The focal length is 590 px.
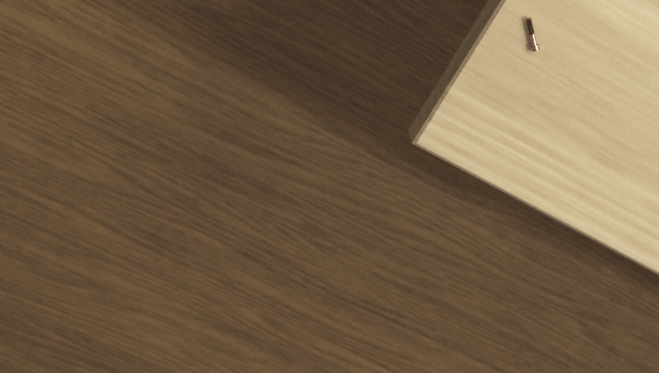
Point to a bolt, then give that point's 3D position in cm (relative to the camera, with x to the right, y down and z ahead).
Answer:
(532, 35), at (11.5, -8.6, 33.2)

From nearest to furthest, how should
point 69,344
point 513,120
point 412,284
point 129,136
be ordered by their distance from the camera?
point 513,120 < point 129,136 < point 412,284 < point 69,344

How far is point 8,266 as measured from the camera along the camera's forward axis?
1.357 meters

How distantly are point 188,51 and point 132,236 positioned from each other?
17.23 inches

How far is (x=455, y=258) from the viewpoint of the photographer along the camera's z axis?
1.308 metres

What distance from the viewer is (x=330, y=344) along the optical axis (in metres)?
1.414

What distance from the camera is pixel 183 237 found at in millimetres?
1311

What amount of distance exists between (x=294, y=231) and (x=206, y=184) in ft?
0.700

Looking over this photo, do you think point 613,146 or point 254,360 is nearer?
point 613,146

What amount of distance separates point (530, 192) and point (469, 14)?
2.646ft

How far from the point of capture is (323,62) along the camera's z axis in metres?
1.146

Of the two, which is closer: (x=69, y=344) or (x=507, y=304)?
(x=507, y=304)

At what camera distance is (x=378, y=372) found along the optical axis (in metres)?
1.443

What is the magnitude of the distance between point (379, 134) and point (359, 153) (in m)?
0.058

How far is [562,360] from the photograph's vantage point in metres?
1.410

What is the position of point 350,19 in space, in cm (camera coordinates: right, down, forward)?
(4.0, -31.5, 111.2)

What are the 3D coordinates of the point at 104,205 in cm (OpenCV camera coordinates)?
(-48.6, 4.2, 128.7)

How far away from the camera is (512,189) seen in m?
0.374
